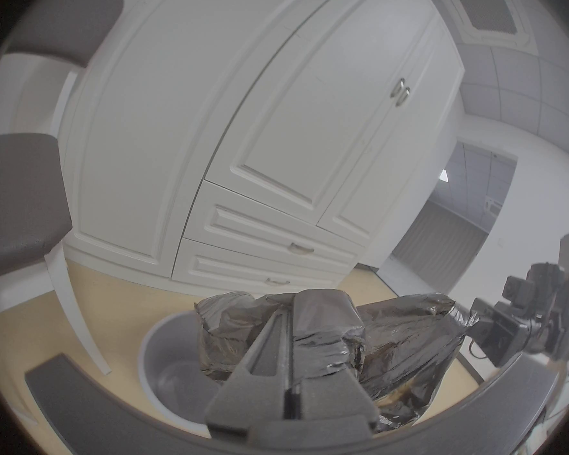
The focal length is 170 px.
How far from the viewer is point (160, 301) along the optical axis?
0.470 m

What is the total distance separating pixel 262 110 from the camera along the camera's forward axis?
0.348 metres

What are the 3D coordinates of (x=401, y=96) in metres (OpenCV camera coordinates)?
(0.420, -0.475, 0.422)

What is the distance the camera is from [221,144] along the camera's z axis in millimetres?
359

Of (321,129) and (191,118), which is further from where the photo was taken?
(321,129)

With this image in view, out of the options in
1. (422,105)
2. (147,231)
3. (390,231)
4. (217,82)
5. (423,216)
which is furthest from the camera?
(423,216)

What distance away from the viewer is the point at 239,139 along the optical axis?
36.9 cm

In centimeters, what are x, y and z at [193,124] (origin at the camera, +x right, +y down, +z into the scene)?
(-20.6, -23.2, 31.3)

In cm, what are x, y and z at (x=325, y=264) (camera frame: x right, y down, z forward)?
(18.7, 16.9, 73.7)

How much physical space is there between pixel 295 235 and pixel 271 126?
0.354m

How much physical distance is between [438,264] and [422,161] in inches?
225.16

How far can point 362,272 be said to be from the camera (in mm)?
1975

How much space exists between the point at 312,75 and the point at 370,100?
8.49 inches

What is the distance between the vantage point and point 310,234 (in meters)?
0.605

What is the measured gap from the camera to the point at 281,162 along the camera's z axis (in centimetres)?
43.6

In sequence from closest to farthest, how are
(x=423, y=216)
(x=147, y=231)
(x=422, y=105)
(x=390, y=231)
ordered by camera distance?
(x=147, y=231), (x=422, y=105), (x=390, y=231), (x=423, y=216)

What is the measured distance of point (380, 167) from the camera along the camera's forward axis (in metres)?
0.561

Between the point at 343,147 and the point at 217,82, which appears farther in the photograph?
the point at 343,147

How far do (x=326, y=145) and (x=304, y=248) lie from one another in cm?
36.4

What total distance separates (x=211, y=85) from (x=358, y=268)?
2204 mm

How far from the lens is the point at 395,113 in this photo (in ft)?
1.508

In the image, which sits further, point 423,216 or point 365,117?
point 423,216

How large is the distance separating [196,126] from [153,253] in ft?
1.257
